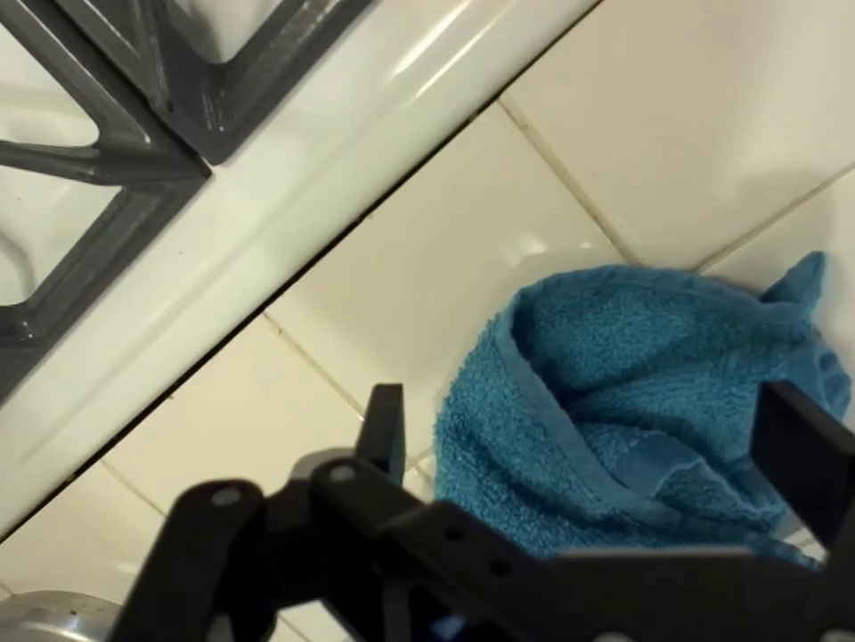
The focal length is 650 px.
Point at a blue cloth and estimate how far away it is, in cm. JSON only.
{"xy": [596, 420], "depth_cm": 20.9}
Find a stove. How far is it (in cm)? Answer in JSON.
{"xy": [145, 145], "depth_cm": 21.2}
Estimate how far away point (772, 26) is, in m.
0.175
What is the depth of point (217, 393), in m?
0.257
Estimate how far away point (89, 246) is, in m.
0.238
